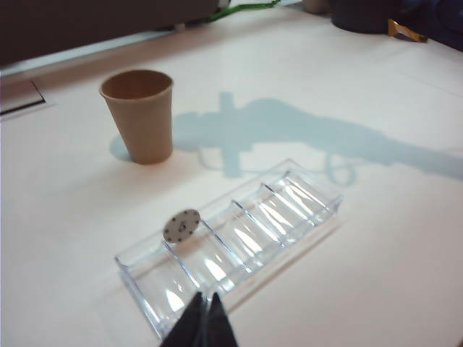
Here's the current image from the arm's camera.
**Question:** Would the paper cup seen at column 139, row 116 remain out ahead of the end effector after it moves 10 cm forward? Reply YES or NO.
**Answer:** YES

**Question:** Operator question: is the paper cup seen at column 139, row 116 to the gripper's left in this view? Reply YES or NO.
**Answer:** YES

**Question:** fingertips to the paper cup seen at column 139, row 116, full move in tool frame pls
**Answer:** left by 9.4 cm, then down by 3.2 cm, then forward by 25.8 cm

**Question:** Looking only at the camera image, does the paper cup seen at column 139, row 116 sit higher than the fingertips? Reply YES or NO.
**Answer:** YES

